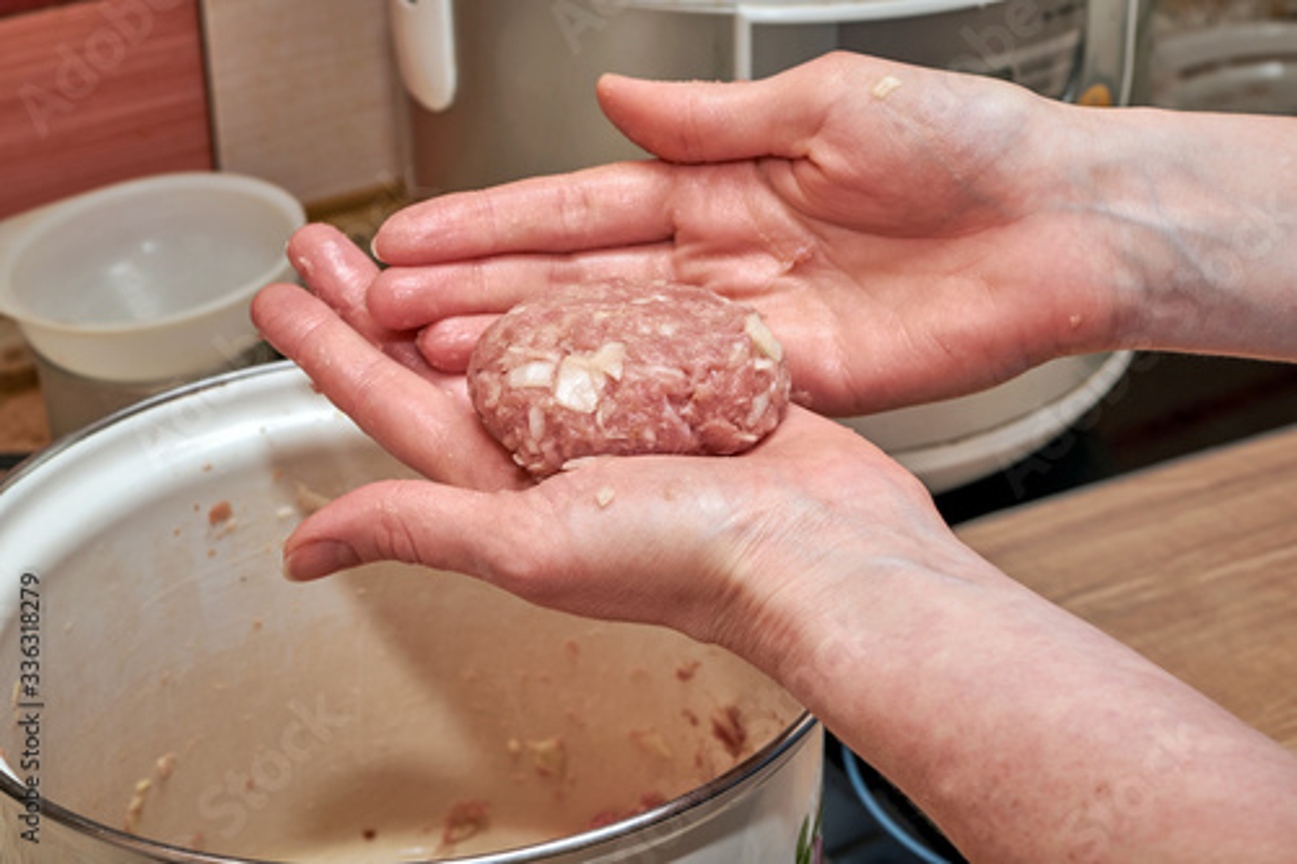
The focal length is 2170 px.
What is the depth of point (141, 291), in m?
0.793
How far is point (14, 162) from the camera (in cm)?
80.5
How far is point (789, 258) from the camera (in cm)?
62.9
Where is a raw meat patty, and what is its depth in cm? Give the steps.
Pixel: (626, 374)
Endpoints: (470, 382), (787, 369)
Apparent size = √((787 − 470)² + (382 − 369)²) = 317 px
Actual size ≈ 8.2 cm
Distance from the camera = focal length × actual size / apparent size = 2170 × 8.2 / 317 = 56.1 cm
